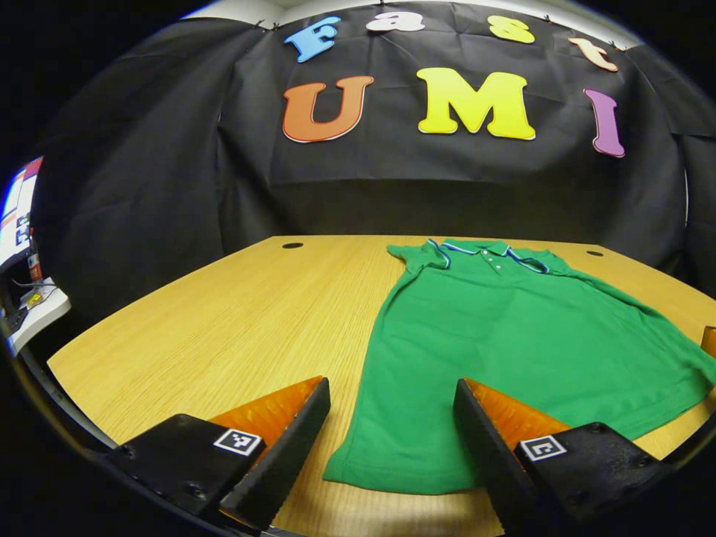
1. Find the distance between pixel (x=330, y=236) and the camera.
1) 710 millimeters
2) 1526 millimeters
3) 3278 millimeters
1) 710 millimeters
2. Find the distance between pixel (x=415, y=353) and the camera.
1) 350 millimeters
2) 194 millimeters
2) 194 millimeters
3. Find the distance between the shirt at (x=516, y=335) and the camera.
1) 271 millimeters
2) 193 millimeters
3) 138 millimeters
2) 193 millimeters
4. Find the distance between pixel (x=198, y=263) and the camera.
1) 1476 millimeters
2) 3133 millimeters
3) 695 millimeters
3) 695 millimeters
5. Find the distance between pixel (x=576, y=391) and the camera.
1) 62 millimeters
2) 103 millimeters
2) 103 millimeters
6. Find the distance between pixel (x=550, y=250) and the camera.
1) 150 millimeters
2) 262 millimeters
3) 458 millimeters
3) 458 millimeters
